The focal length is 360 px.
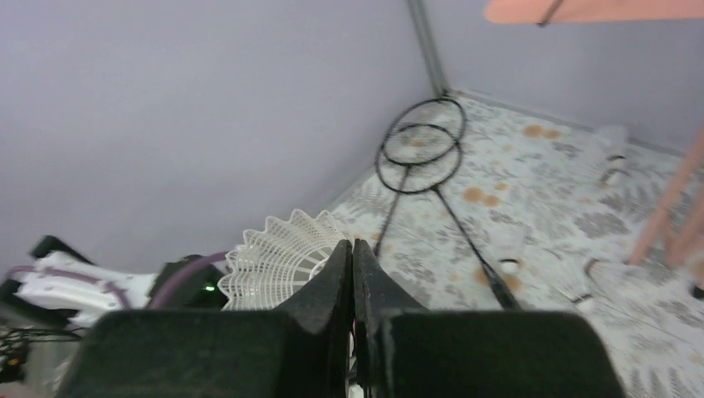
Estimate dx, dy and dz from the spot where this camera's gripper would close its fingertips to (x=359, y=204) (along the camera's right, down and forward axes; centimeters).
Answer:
(1.1, -1.5, 68.2)

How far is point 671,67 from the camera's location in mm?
532

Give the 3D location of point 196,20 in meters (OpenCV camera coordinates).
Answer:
(-0.277, -0.319, 0.619)

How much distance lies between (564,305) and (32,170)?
866 mm

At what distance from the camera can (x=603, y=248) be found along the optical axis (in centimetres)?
55.3

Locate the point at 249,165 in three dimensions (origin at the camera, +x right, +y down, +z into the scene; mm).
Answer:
(-234, -83, 794)

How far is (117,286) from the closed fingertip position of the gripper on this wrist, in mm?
403

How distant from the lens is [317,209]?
3.005ft

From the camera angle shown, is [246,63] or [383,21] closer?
[246,63]

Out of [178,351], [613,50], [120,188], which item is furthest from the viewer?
[120,188]

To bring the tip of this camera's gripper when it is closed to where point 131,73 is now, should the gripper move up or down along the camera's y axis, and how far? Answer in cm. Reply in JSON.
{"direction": "up", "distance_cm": 23.8}

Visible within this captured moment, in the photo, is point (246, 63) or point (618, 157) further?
point (246, 63)

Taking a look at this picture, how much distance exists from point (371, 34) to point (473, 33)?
0.23 metres

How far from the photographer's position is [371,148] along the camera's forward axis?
3.154 feet

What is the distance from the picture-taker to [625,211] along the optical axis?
0.57 m

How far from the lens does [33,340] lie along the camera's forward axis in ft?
3.34

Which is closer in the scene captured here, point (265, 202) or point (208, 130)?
point (208, 130)

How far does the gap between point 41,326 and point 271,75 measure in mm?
558

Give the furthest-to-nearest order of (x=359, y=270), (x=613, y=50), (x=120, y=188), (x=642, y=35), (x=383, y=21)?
1. (x=383, y=21)
2. (x=120, y=188)
3. (x=613, y=50)
4. (x=642, y=35)
5. (x=359, y=270)

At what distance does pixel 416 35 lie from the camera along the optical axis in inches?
34.96

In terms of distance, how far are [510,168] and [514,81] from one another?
21.2 centimetres

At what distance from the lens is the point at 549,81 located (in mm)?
715

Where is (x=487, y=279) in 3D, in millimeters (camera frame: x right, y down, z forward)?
(220, 128, 595)

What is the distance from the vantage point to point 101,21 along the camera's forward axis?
1.807 ft

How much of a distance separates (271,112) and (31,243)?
493 millimetres

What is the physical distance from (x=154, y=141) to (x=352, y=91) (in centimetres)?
44.1

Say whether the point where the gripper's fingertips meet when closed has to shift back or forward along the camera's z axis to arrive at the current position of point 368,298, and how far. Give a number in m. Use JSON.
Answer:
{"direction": "back", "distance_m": 0.064}
